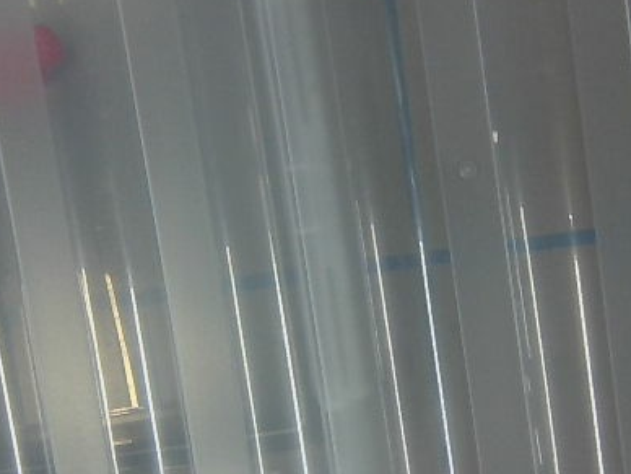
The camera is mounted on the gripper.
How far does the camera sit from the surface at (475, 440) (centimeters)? 49.7 centimeters
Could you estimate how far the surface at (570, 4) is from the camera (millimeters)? 475 millimeters
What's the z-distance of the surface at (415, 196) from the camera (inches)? 19.3 inches
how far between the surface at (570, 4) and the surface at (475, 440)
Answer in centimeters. 29.3 centimeters
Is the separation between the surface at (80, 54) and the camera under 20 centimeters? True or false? false
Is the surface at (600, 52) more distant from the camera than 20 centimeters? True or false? true
